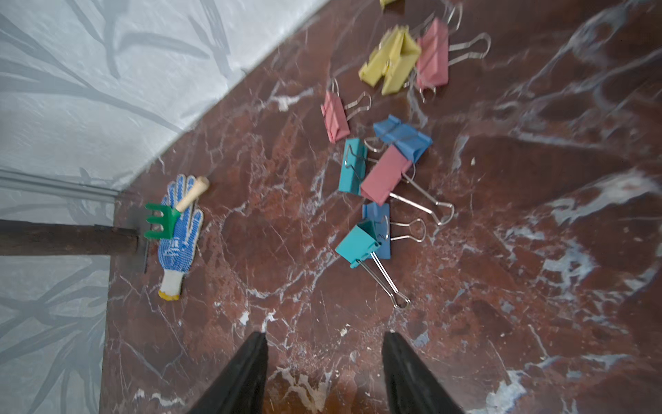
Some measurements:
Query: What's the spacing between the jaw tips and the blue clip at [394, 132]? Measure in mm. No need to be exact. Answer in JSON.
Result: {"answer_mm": 186}
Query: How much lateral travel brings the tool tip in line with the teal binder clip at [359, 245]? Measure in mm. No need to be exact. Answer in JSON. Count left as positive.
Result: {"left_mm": -32}
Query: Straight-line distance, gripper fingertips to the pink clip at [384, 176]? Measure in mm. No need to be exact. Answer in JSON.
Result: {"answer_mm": 157}
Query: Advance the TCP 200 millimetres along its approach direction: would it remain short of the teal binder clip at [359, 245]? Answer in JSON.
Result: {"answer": false}
